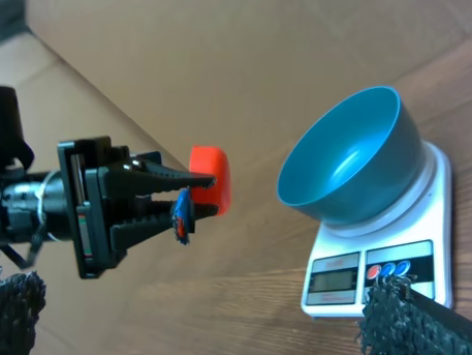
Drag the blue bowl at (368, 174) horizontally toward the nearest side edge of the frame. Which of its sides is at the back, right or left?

left

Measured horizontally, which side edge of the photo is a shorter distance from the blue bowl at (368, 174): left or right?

right

